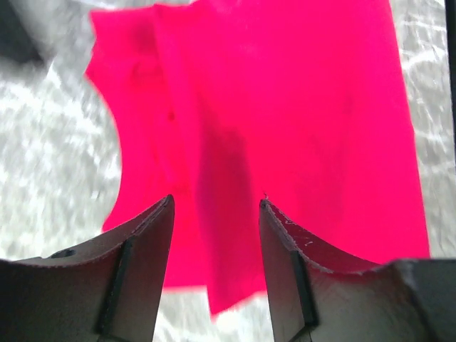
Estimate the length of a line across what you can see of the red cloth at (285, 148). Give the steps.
Real span ≈ 24.7 cm
Edge pixels: (122, 166), (413, 134)
Span in pixels = √((413 - 122)² + (166 - 134)²) = 293 px
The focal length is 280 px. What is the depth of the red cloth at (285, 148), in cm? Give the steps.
Depth = focal length · real span / span in pixels = 280 · 24.7 / 293 = 23.6 cm
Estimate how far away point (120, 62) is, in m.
0.242
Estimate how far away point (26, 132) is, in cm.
26.5
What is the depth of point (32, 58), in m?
0.265
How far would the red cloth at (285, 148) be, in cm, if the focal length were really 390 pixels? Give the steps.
Depth = focal length · real span / span in pixels = 390 · 24.7 / 293 = 32.9 cm
